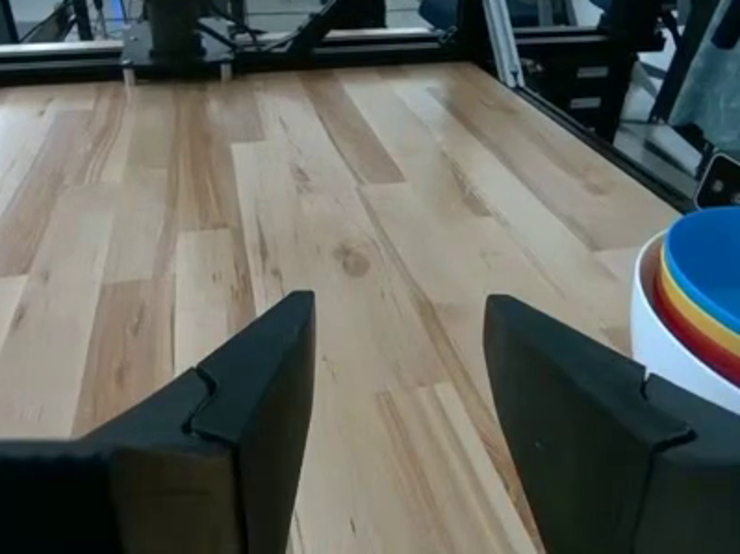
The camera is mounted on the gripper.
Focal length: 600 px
Should the arm shift up or down, in the image from its camera, to be aimed at the white bowl seen at (661, 351)? Return JSON.
=> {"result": "down"}
does the tool need to go right to center on the white bowl seen at (661, 351)
Return JSON.
=> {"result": true}
Forward distance along the gripper's axis, fingertips to the white bowl seen at (661, 351)? In mm, please. Return JSON.
=> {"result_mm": 116}
